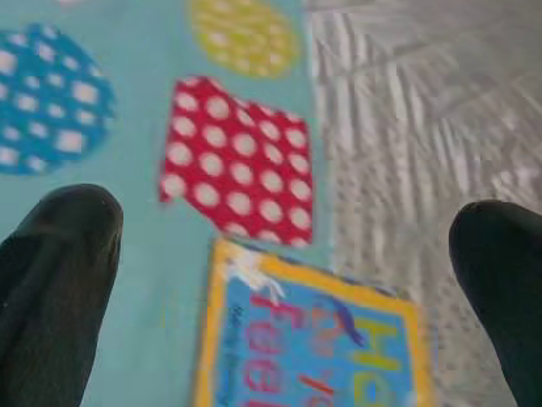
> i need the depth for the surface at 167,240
Approximately 386 millimeters.
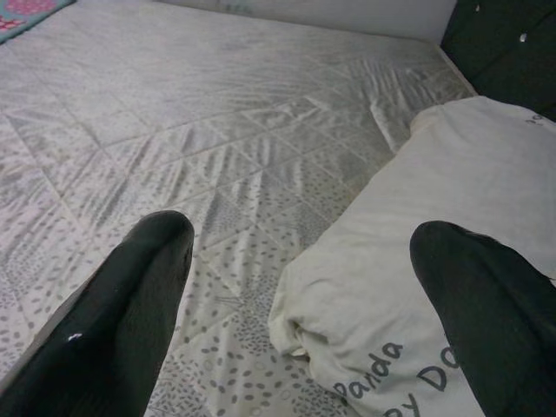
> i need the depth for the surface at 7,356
Approximately 367 millimeters.
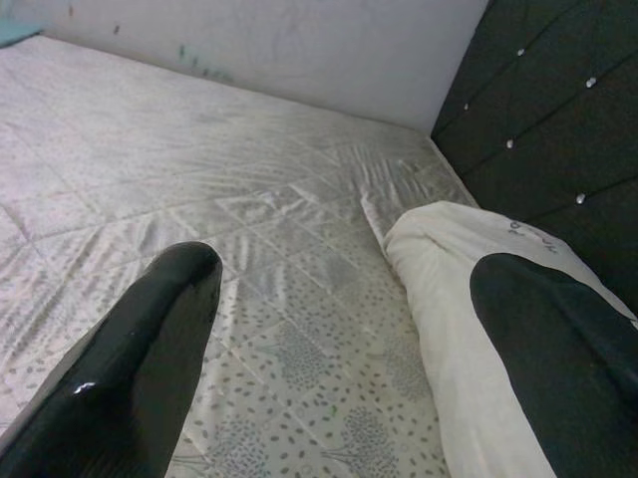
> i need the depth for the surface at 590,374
Approximately 64 millimeters.
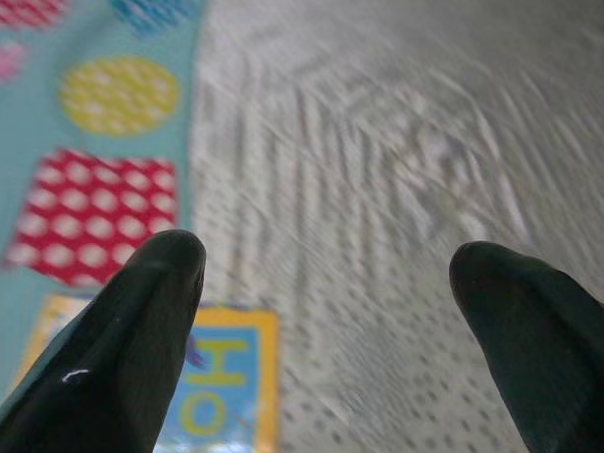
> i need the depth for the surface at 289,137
Approximately 503 millimeters.
